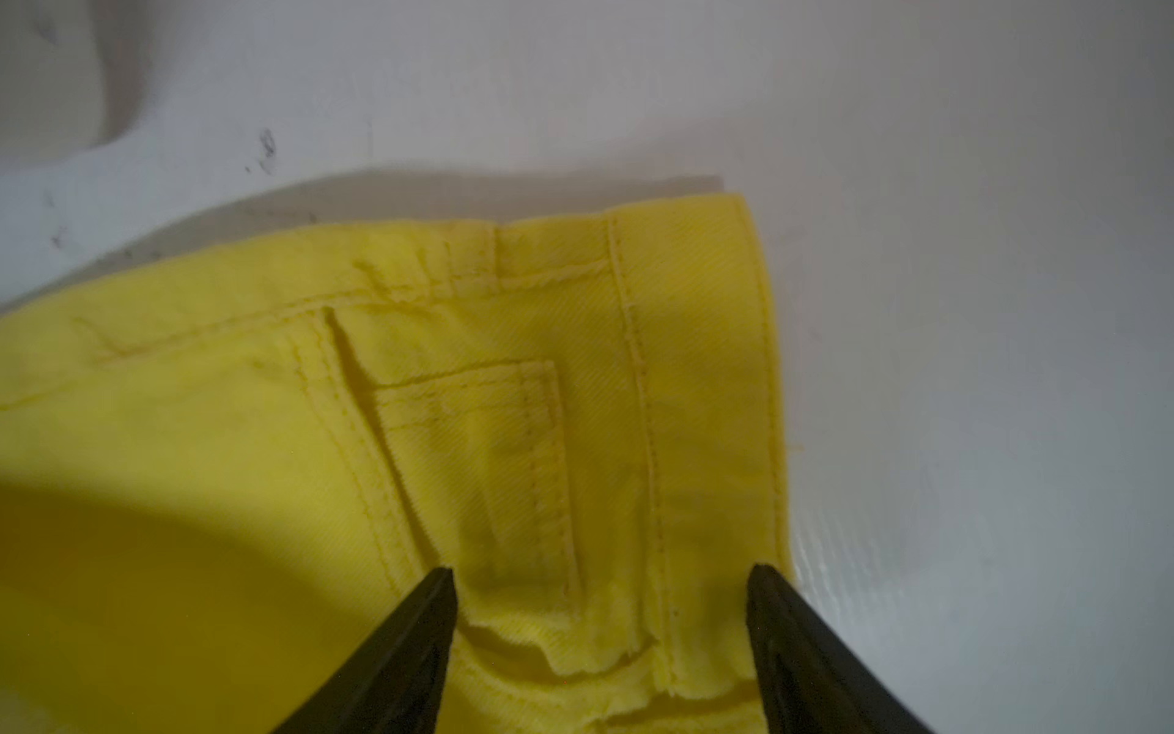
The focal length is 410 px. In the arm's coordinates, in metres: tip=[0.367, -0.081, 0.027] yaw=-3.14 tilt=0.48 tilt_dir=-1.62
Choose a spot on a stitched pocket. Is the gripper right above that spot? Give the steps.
Stitched pocket: at (470, 457)
Where the gripper would land: (595, 589)
Gap right in the picture ≈ -0.030 m
Gap up in the picture ≈ 0.029 m
Picture right, in the arm's axes = (cos(yaw), sin(yaw)) = (cos(-3.14), sin(-3.14)) = (-1.000, -0.002)
Picture up, in the arm's axes = (-sin(yaw), cos(yaw)) = (0.002, -1.000)
Move = gap right × picture right + gap up × picture up = -0.030 × (-1.000, -0.002) + 0.029 × (0.002, -1.000) = (0.030, -0.029) m
Goal = tip + move = (0.367, -0.081) + (0.030, -0.029) = (0.397, -0.110) m
Length of the move = √(0.030² + (-0.029)²) = 0.042 m
Lined up (within 0.02 m)? 0.042 ≥ 0.02, so no
